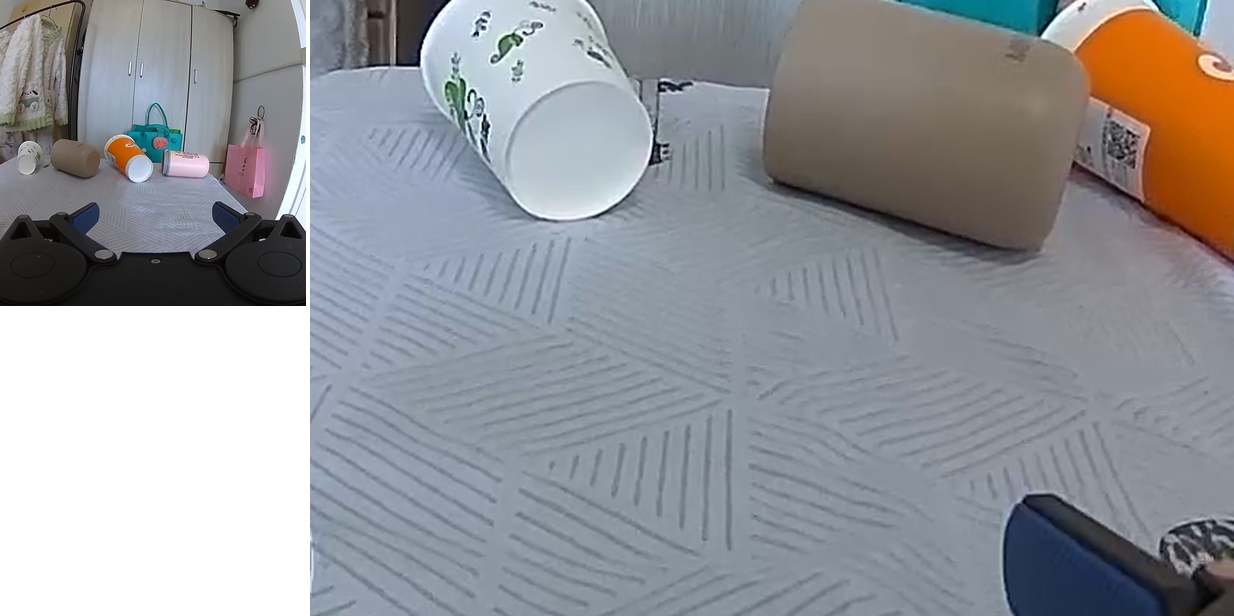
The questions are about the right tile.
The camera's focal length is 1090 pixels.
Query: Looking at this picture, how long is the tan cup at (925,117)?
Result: 10.7cm
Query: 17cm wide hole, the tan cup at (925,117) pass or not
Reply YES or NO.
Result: YES
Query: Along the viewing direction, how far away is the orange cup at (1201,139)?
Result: 38.5cm
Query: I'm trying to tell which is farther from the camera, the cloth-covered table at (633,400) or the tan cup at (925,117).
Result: The tan cup
